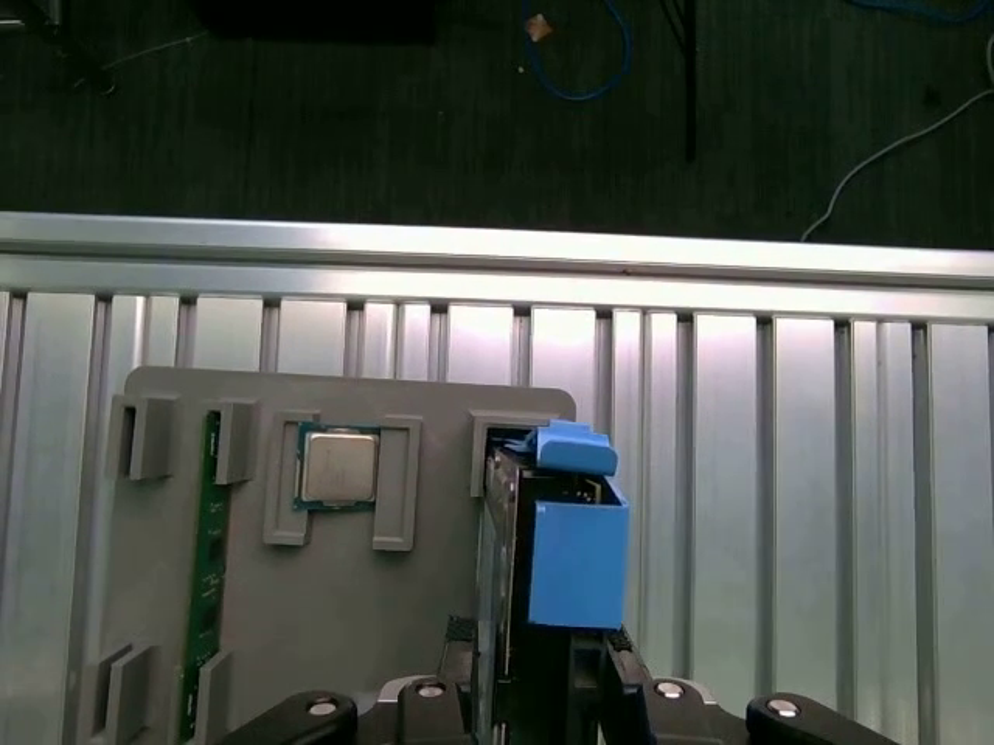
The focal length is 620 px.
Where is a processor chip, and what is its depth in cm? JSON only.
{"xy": [336, 457], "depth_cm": 26.6}
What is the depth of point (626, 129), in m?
1.15
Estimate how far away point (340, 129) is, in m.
1.12
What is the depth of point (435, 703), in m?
0.10
